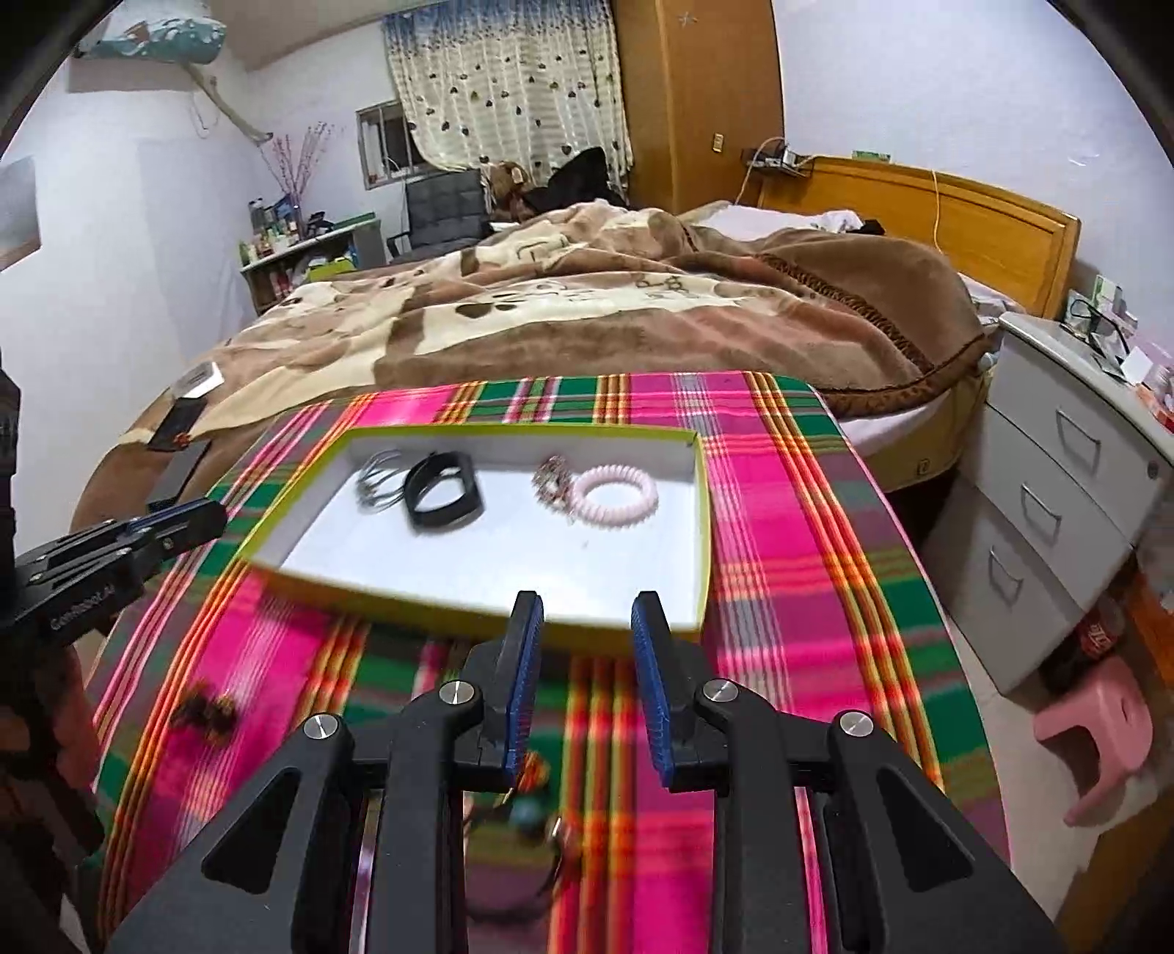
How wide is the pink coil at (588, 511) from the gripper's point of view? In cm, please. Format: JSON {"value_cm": 5.6}
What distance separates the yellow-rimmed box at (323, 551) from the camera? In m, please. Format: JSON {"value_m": 0.274}
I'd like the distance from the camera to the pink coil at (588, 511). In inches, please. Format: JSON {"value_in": 11.0}
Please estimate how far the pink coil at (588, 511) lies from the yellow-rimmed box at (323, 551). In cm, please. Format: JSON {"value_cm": 18.5}
